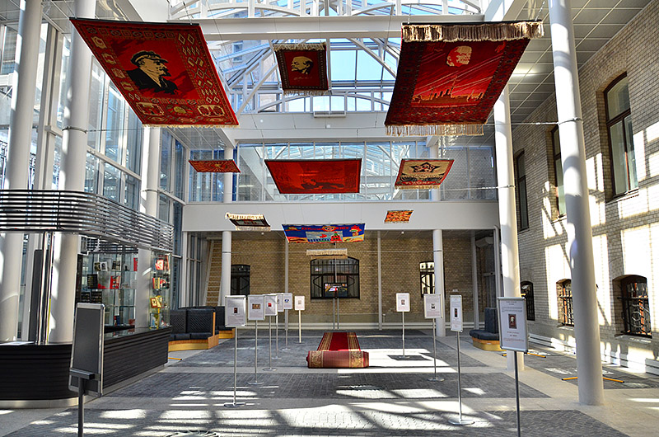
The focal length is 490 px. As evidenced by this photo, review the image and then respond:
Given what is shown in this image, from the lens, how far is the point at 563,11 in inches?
325

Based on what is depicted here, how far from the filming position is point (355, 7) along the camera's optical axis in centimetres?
1586

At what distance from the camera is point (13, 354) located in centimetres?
757

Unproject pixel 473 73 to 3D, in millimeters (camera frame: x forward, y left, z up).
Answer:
(7262, -2122, 2134)

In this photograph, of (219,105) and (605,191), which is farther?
(605,191)

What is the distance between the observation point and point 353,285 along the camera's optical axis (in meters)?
23.0

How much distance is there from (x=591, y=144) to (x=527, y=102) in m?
3.39

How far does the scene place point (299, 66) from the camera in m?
9.52

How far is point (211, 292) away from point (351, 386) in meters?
14.7

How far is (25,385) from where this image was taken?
7.55 metres

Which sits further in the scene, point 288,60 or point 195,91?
point 288,60

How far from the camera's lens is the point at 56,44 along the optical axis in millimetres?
10734

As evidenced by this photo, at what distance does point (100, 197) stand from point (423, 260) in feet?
56.4

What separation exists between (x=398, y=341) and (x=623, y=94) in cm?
1020

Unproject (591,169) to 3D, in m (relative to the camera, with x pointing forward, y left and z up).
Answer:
(12.68, -6.76, 1.26)

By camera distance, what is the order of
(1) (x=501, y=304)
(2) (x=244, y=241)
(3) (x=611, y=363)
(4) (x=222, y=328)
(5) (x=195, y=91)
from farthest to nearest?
(2) (x=244, y=241) > (4) (x=222, y=328) > (3) (x=611, y=363) > (5) (x=195, y=91) > (1) (x=501, y=304)

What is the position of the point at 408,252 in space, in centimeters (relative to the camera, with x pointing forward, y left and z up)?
(2312, -374, -161)

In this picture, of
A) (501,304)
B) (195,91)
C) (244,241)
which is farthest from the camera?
(244,241)

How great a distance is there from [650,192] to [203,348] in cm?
1245

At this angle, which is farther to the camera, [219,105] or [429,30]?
[219,105]

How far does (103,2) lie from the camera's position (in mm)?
10297

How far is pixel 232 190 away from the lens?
20.1m

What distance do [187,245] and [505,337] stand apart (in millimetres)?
16141
